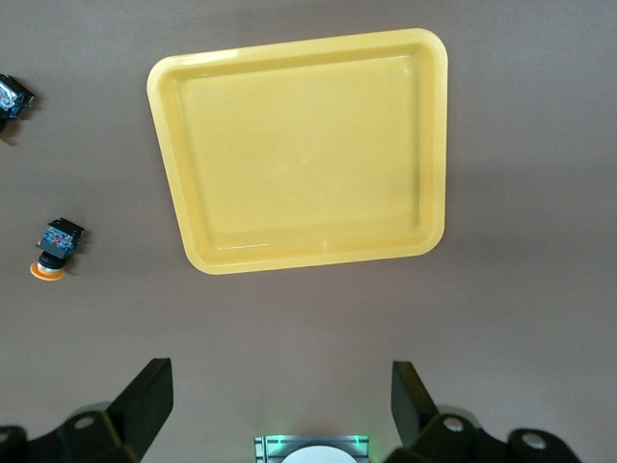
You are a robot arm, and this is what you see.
Distance from the claw tips to the yellow tray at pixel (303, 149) is estimated at 0.34m.
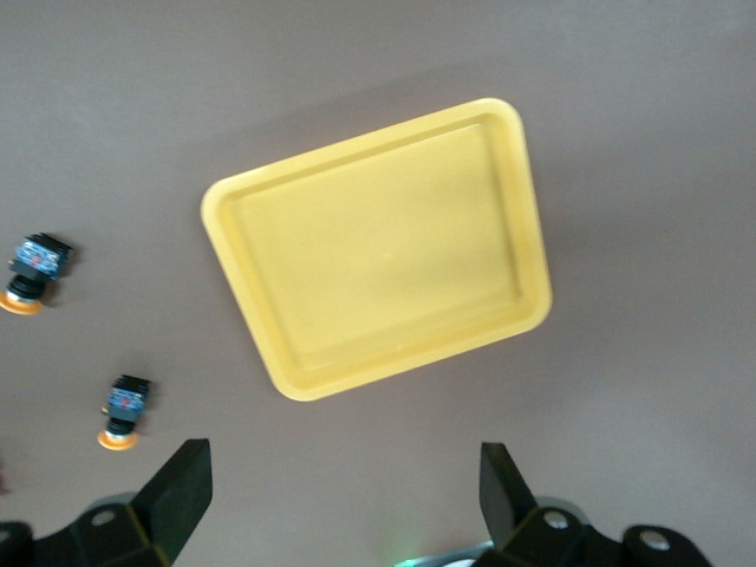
Distance from the claw tips to the yellow tray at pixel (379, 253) is estimated at 0.37m.
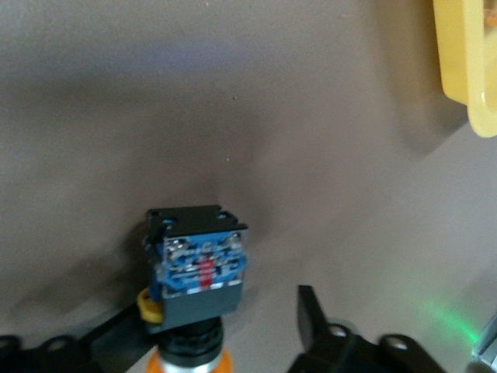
Distance from the claw tips to the yellow tray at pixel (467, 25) is estimated at 0.18m.
